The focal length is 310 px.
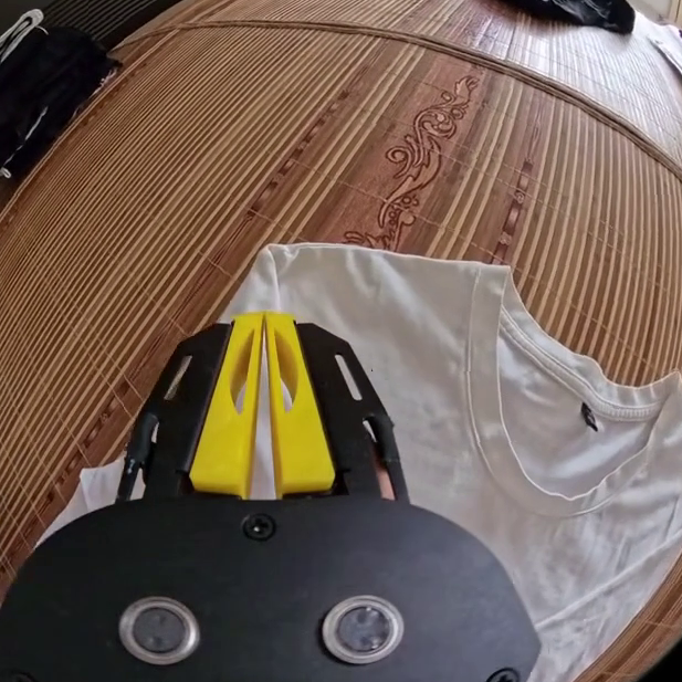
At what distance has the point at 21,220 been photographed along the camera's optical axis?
1.025ft

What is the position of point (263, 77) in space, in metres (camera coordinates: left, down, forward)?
(0.087, -0.349, 0.310)

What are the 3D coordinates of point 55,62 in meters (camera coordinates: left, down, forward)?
(0.494, -0.493, 0.239)

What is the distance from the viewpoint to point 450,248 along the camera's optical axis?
24.5cm

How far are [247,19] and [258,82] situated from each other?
10.06 inches

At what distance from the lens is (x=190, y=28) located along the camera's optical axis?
1.242 feet

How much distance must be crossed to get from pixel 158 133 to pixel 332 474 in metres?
0.471

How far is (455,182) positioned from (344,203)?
0.348 feet

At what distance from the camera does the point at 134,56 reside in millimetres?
394

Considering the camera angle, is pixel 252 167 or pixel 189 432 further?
pixel 252 167

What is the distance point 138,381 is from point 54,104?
0.615 meters

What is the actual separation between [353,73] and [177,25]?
0.545 m

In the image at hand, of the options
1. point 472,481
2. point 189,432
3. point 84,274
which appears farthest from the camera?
point 84,274

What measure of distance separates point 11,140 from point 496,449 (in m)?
0.821

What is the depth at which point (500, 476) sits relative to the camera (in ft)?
0.664

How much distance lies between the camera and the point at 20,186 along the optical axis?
333mm

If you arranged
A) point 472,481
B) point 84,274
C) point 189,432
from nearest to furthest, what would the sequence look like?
point 189,432 → point 472,481 → point 84,274

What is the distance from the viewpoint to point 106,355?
25.8cm

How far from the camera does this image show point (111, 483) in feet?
0.715

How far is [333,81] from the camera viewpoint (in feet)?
0.962

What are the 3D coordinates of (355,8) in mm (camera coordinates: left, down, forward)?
(-66, -545, 334)

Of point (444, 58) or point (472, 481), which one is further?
point (444, 58)

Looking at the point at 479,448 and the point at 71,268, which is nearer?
the point at 479,448
